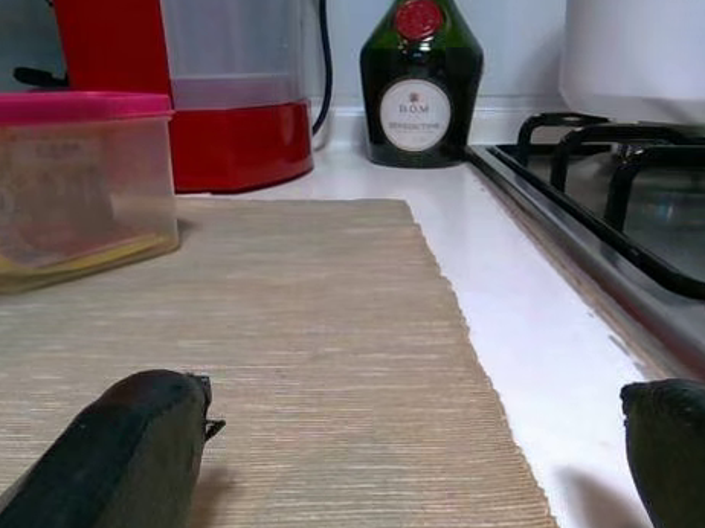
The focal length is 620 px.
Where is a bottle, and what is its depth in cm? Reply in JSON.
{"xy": [417, 74], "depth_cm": 47.4}
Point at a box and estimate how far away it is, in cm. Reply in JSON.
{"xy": [45, 188], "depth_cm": 23.0}
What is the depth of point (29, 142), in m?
0.22
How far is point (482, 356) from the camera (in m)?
0.18
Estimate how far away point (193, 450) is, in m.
0.10
